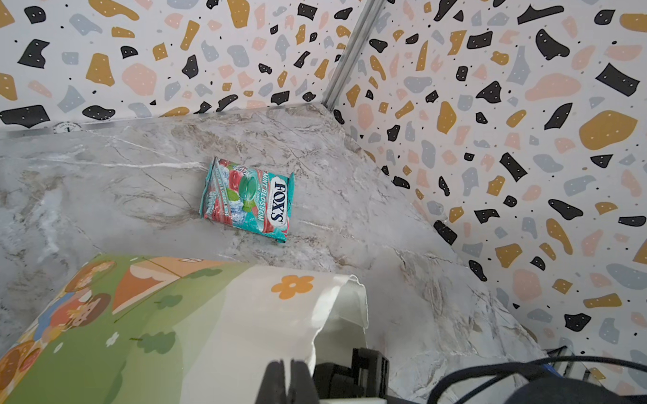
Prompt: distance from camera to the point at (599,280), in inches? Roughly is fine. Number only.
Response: 24

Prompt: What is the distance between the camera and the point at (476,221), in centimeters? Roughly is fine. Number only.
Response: 73

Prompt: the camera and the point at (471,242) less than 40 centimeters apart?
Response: no

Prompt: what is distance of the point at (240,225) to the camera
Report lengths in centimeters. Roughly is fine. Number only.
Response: 48

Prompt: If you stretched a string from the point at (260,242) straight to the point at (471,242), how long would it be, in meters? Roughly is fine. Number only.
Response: 0.50

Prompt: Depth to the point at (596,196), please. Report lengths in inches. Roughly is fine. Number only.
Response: 23

